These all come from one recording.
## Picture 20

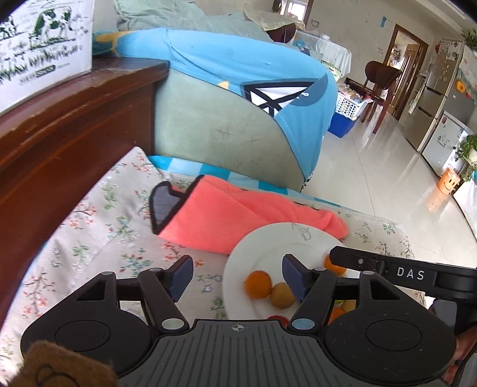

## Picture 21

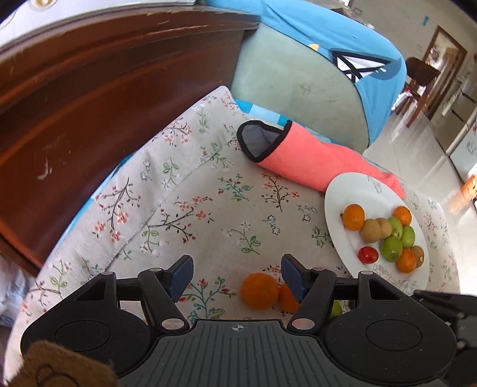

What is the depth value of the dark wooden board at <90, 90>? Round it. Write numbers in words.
twelve centimetres
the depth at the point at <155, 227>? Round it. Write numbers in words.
twenty centimetres
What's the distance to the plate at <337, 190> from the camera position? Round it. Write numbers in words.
twenty-seven centimetres
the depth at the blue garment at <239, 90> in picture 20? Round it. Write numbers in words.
thirty-two centimetres
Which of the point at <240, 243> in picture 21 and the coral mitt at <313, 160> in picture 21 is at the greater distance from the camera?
the coral mitt at <313, 160> in picture 21
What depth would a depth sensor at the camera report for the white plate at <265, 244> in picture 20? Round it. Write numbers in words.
twenty-eight centimetres
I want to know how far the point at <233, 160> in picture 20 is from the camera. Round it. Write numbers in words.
forty-one centimetres
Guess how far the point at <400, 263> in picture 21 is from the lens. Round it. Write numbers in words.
twenty-two centimetres
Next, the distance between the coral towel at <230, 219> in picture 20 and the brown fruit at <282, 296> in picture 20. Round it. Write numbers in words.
twelve centimetres
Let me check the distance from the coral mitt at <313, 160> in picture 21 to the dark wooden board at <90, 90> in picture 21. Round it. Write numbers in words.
twenty-seven centimetres
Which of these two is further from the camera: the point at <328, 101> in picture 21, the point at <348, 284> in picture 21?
the point at <328, 101> in picture 21
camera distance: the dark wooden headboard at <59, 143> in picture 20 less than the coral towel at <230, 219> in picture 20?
yes
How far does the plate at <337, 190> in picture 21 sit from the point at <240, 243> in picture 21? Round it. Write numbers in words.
fifteen centimetres
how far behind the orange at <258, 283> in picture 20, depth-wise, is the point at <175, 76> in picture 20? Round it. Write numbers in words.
eleven centimetres
